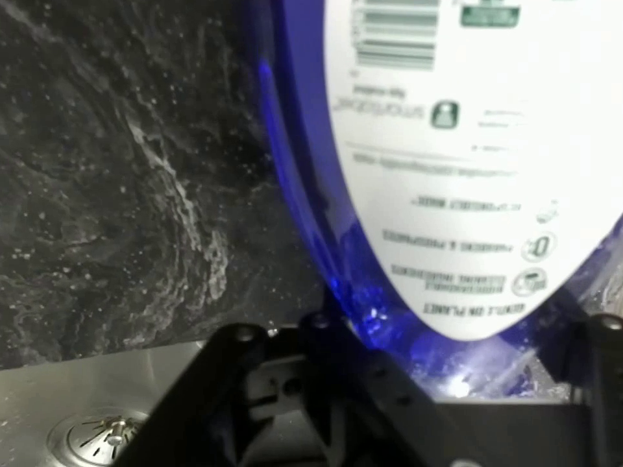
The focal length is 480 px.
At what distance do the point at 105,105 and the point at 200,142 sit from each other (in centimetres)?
2.9

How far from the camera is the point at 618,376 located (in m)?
0.089

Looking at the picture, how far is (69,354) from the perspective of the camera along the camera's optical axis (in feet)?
0.691

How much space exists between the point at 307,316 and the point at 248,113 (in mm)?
71

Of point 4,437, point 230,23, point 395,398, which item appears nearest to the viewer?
point 395,398

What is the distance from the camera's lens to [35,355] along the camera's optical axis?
210mm

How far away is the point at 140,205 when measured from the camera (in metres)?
0.173

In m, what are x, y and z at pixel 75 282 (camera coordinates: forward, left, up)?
(0.190, 0.089, -0.019)

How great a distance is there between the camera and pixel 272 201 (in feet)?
0.571

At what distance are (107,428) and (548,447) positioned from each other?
0.734 feet

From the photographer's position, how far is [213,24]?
142 millimetres

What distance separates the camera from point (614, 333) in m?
0.113

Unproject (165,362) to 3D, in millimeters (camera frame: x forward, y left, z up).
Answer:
(218, 64, -58)

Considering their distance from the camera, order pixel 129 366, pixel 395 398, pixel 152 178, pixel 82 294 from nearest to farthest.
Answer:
pixel 395 398, pixel 152 178, pixel 82 294, pixel 129 366

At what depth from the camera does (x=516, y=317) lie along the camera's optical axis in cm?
12.4

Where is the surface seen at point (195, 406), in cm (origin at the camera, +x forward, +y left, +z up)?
(9.3, 2.2, -3.3)

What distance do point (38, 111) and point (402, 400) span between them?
13.8 centimetres

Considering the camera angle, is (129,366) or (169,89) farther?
(129,366)

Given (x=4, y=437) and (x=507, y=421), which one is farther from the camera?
(x=4, y=437)

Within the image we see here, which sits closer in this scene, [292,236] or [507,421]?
[507,421]

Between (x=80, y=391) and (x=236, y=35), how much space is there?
0.176 meters

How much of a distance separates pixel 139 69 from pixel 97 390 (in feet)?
0.500

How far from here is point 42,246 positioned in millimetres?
180
